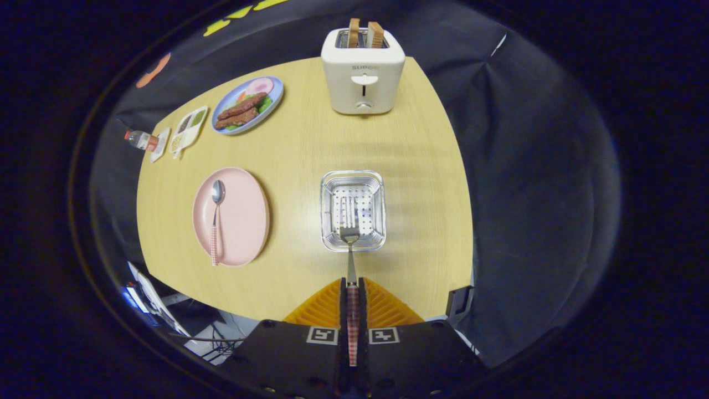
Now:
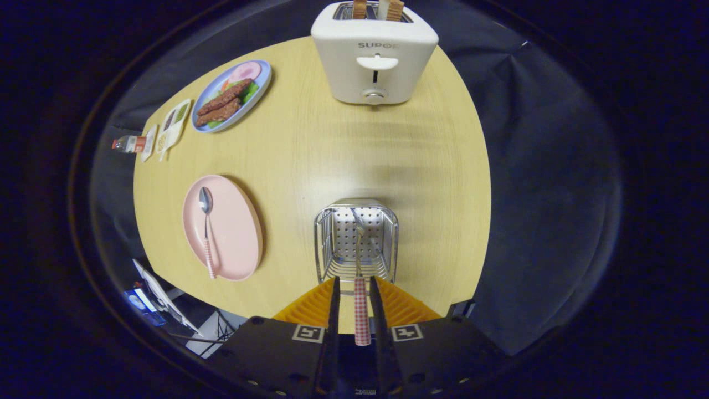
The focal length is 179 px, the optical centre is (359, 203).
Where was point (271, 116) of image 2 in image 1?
[283, 123]
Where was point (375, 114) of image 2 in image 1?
[365, 123]
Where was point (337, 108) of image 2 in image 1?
[336, 118]
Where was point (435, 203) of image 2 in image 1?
[418, 189]
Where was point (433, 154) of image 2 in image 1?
[413, 151]
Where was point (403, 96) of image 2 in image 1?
[385, 106]
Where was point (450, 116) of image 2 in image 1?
[426, 121]
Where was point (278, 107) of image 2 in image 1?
[289, 117]
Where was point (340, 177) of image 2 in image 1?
[339, 169]
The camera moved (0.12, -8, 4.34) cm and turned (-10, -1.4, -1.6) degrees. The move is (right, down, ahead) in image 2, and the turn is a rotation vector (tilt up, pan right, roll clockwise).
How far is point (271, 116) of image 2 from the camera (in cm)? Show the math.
Match in image 1: (283, 123)
Lens distortion: too large to triangulate
Depth ≈ 23.9 cm
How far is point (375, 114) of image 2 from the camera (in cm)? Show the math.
Match in image 1: (365, 123)
Lens distortion: too large to triangulate
Depth ≈ 24.3 cm
